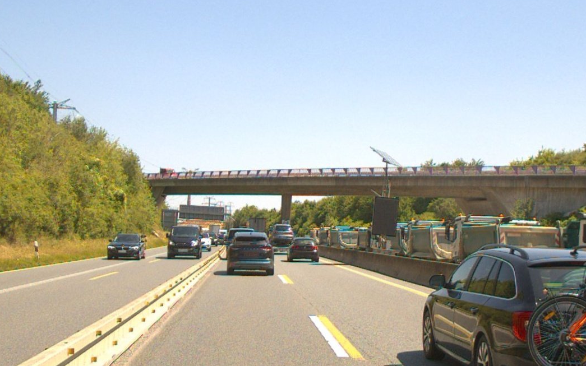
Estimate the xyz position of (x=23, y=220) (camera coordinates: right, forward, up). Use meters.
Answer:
(-14.87, 49.54, -1.97)

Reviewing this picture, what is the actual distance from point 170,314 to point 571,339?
1077cm

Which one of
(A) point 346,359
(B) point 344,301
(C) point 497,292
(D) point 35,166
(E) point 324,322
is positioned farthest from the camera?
(D) point 35,166

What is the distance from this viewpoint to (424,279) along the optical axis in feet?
101

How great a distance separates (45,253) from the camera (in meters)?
46.8

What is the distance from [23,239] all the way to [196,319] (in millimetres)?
35211

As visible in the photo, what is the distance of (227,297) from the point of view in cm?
2202

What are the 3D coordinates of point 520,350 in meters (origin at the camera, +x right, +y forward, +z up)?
(2.00, 7.96, -1.40)

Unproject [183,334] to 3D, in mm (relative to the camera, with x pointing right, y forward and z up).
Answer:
(-1669, 13596, -2197)

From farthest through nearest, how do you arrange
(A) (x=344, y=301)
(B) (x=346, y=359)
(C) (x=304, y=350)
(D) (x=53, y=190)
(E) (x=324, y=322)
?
(D) (x=53, y=190)
(A) (x=344, y=301)
(E) (x=324, y=322)
(C) (x=304, y=350)
(B) (x=346, y=359)

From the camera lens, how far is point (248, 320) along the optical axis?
53.0 feet

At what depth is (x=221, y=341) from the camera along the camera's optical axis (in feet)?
42.0

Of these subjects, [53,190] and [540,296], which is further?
[53,190]

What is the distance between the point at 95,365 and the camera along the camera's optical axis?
936 centimetres

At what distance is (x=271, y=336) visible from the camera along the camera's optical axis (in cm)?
1373

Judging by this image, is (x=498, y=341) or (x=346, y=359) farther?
(x=346, y=359)

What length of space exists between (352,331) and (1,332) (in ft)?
17.9

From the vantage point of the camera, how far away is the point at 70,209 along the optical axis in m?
61.8

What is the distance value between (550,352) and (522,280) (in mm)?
584

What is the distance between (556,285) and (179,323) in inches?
354

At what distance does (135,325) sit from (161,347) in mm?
991

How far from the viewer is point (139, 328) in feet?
42.6

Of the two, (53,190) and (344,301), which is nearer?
(344,301)
